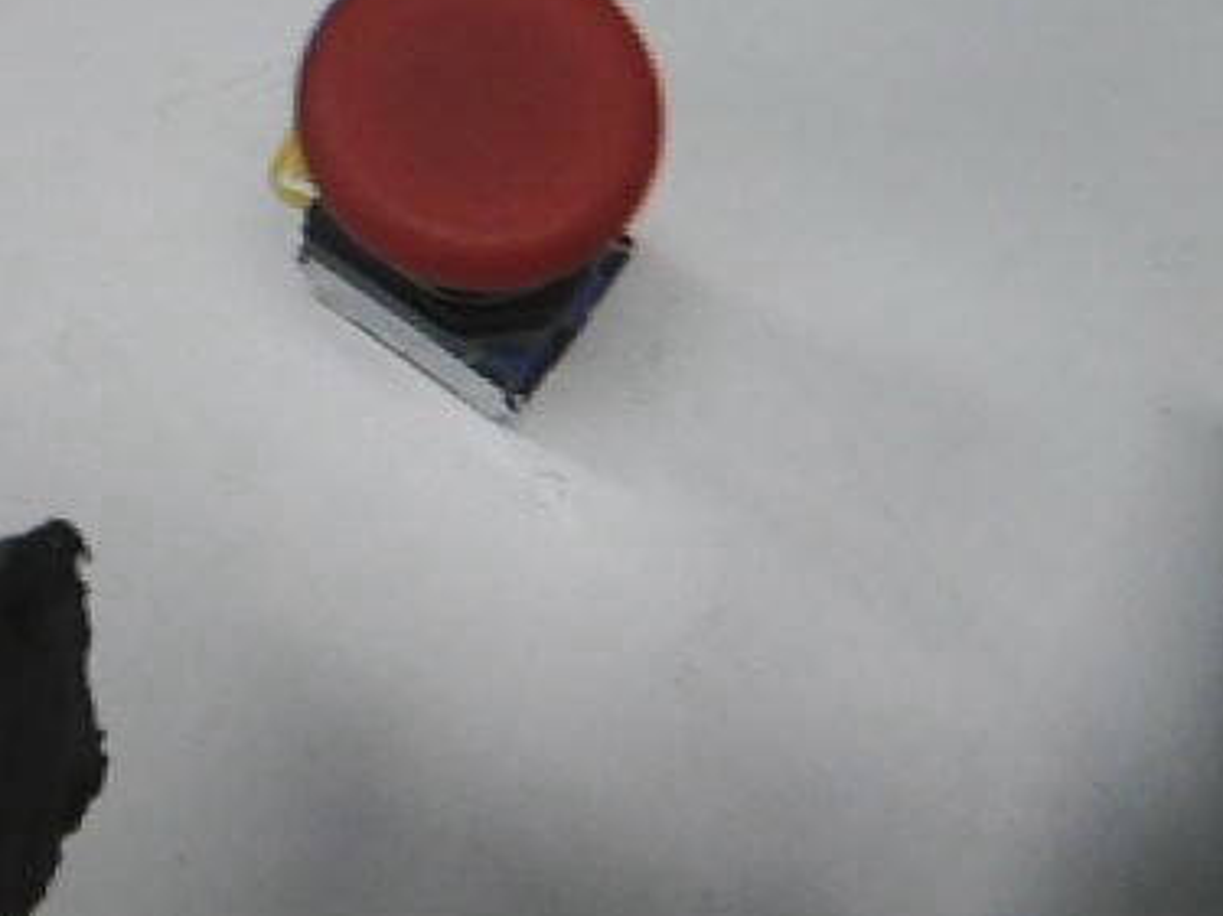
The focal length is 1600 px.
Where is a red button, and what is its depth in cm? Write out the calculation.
Position in the image: (474, 79)
Opposite edges: (298, 114), (660, 114)
Span in pixels = 660 - 298 = 362 px
Physical span ≈ 3.7 cm
Depth = focal length * physical span / span in pixels = 1600 * 3.7 / 362 = 16.4 cm
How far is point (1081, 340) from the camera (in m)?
0.244
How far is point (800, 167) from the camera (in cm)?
24.7
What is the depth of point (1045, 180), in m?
0.251
